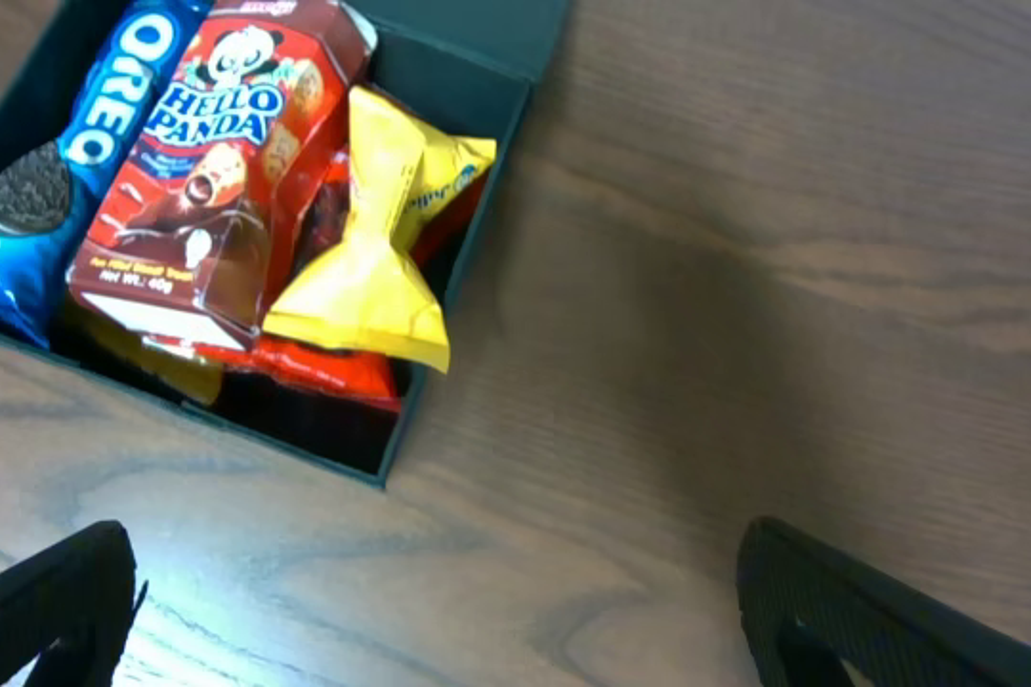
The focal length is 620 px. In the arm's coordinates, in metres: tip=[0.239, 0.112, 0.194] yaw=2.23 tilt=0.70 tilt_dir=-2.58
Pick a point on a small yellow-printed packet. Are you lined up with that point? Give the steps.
Small yellow-printed packet: at (357, 304)
Going straight down, the gripper lands at: (392, 528)
Offset right in the picture ≈ -0.016 m
Offset up in the picture ≈ 0.076 m
Picture right, in the arm's axes = (cos(yaw), sin(yaw)) = (cos(2.23), sin(2.23)) = (-0.612, 0.790)
Picture up, in the arm's axes = (-sin(yaw), cos(yaw)) = (-0.790, -0.612)
Move = offset right * picture right + offset up * picture up = -0.016 * (-0.612, 0.790) + 0.076 * (-0.790, -0.612) = (-0.050, -0.059) m
Target = tip + move = (0.239, 0.112) + (-0.050, -0.059) = (0.189, 0.053) m
Length of the move = sqrt((-0.050)^2 + (-0.059)^2) = 0.077 m
Lined up (within 0.02 m)? 0.077 >= 0.02, so no
